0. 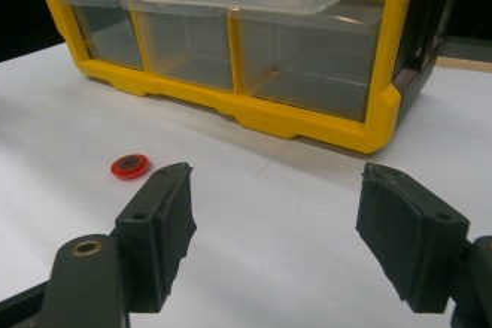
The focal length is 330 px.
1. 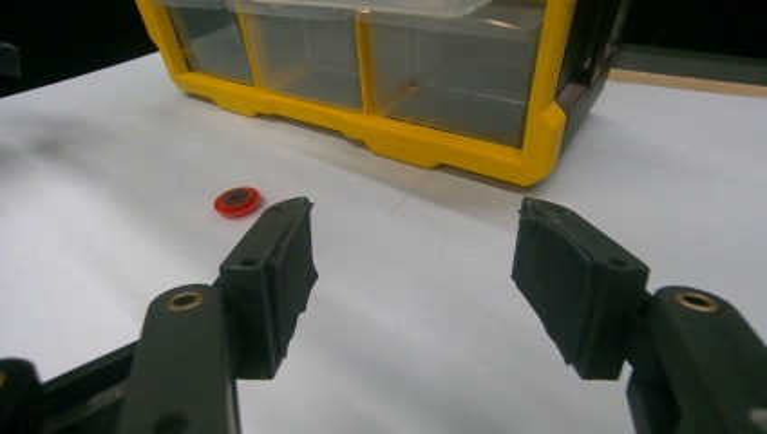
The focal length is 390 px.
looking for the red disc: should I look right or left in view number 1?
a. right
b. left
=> b. left
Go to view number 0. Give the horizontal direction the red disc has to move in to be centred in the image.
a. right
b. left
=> a. right
